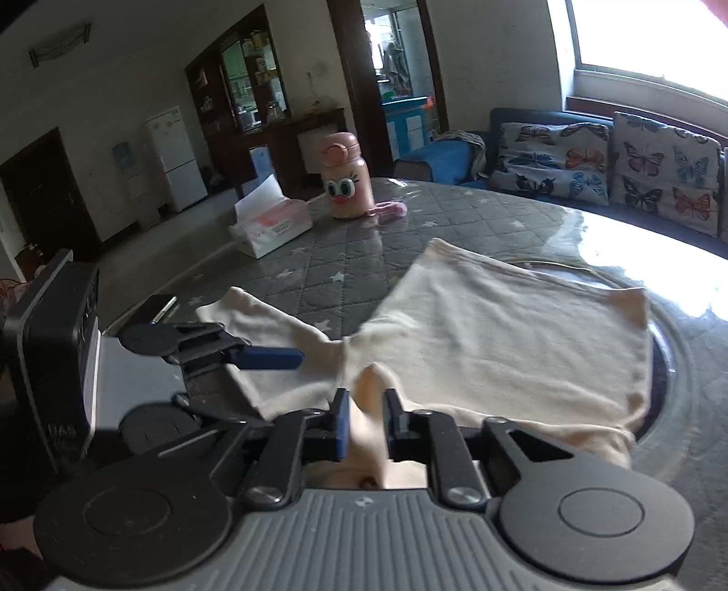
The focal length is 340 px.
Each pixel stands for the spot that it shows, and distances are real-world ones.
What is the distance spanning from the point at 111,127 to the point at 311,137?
3.12 meters

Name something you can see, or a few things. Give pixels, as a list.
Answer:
- folded cuff (371, 382)

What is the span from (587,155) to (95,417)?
188.5cm

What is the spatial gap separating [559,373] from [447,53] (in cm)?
223.5

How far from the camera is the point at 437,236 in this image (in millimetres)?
490

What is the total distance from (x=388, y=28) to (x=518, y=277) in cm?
440.0

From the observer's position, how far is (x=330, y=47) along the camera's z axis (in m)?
2.13

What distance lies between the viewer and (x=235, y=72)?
3472 mm

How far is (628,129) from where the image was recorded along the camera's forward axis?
1.07m

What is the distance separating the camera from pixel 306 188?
3.33 meters

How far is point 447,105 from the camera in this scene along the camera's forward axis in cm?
190.0

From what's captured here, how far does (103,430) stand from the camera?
11.3cm

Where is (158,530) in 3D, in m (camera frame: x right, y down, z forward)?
(-0.035, 0.037, 0.041)

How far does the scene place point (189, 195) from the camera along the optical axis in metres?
3.98

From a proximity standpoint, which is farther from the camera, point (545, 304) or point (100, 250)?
point (100, 250)

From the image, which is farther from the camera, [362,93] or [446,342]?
[362,93]

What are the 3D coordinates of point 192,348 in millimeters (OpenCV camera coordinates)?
(-119, 23, 212)
